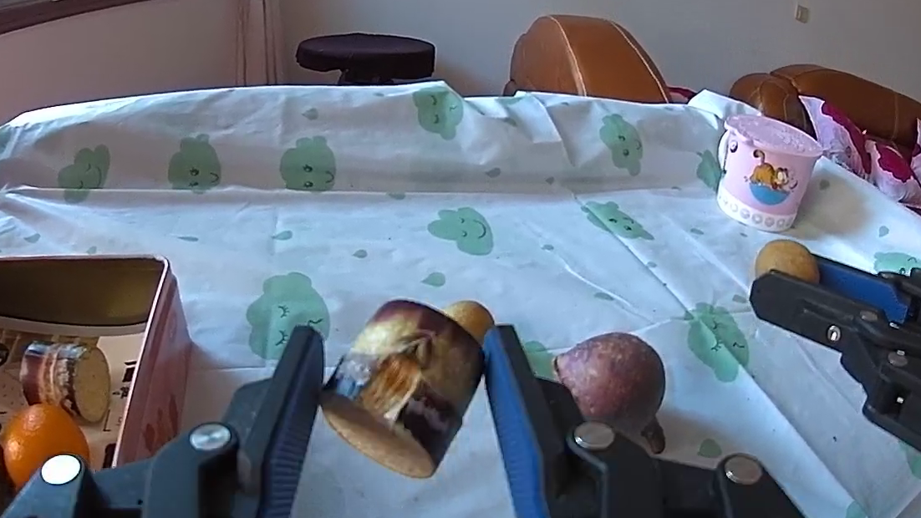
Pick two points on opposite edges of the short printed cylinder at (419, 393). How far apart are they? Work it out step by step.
Actual span ~ 2.9 cm
Endpoints: (349, 349), (461, 420)
Span in the image = sqrt((461 - 349)**2 + (420 - 349)**2) = 133 px
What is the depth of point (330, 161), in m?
0.398
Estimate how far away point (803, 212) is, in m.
0.392
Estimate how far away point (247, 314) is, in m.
0.256
